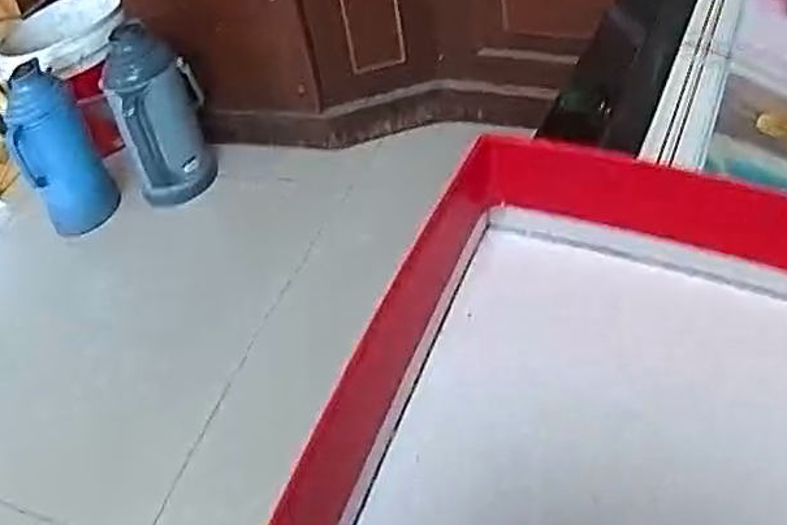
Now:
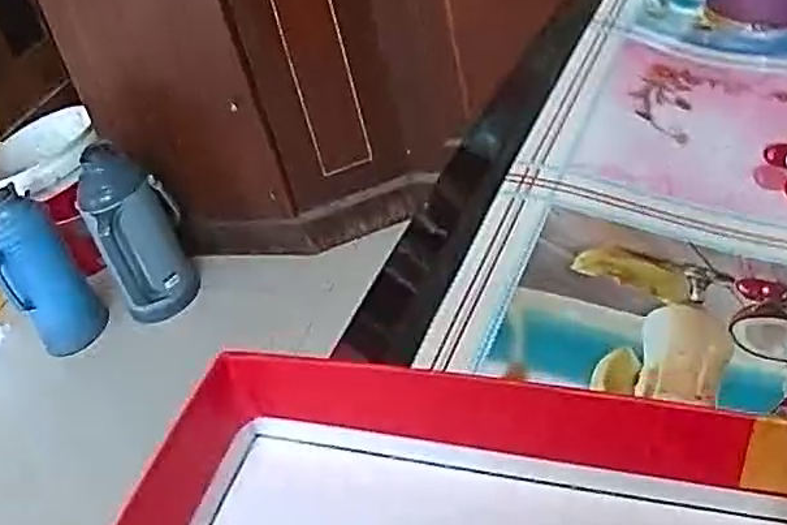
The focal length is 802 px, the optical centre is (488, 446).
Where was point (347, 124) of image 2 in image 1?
[384, 24]
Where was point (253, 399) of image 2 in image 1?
[502, 186]
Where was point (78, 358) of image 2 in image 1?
[86, 240]
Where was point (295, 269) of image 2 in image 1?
[316, 163]
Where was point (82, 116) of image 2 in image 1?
out of view
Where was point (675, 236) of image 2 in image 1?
out of view
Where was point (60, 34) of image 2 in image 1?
out of view
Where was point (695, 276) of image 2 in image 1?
out of view
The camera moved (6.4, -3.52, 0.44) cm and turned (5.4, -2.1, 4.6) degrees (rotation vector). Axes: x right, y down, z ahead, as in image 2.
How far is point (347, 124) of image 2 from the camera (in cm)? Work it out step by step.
In image 1: (384, 24)
Lens distortion: too large to triangulate
Depth ≈ 140.4 cm
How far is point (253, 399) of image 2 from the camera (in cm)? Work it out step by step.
In image 1: (502, 186)
Lens distortion: too large to triangulate
Depth ≈ 19.5 cm
